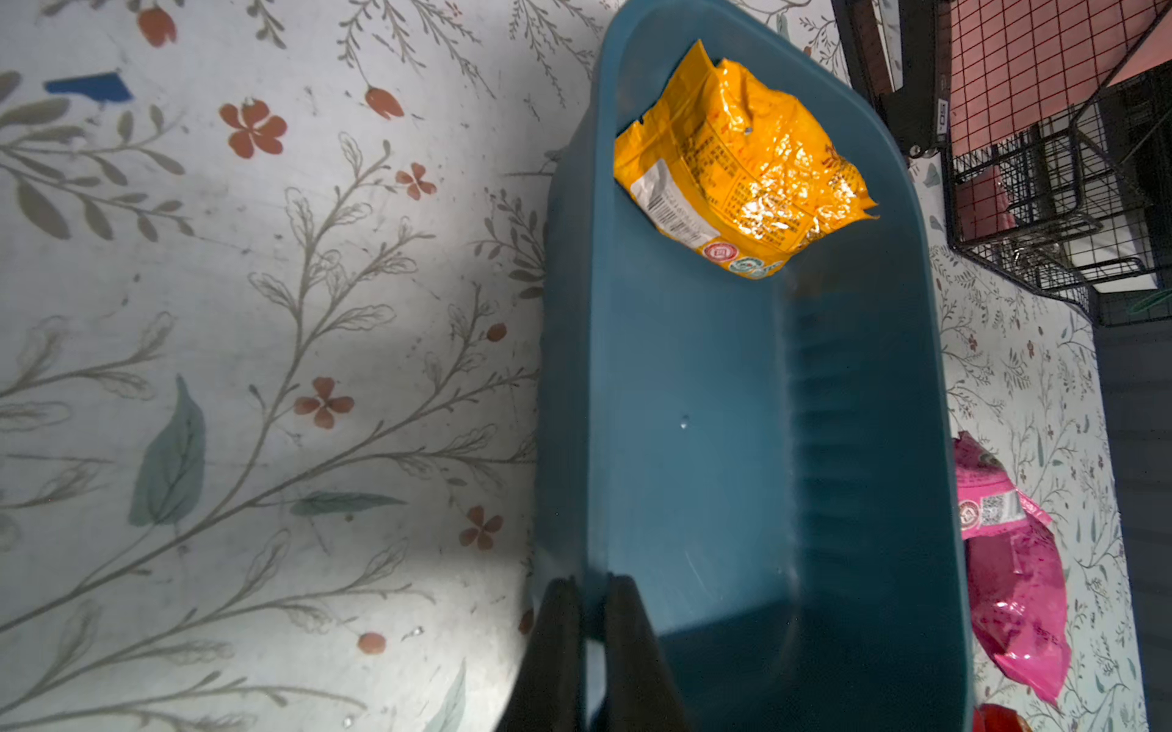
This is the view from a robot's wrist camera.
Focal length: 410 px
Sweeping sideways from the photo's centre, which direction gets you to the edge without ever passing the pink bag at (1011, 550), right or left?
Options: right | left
left
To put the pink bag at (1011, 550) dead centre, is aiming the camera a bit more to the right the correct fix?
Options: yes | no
yes
